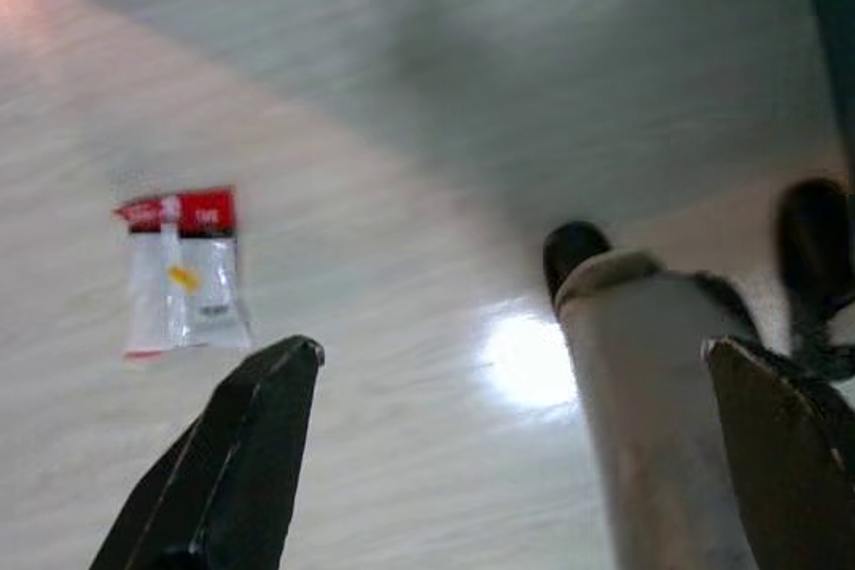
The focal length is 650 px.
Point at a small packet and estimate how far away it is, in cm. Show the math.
Position in the image: (185, 304)
Edges: (176, 193), (188, 347)
Size in pixels = √((188 − 176)² + (347 − 193)²) = 154 px
Real size ≈ 15.5 cm
Distance = focal length × real size ÷ size in pixels = 650 × 15.5 ÷ 154 = 65.4 cm
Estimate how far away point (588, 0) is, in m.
0.576
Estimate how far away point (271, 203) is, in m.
0.637
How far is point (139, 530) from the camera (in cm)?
6.8
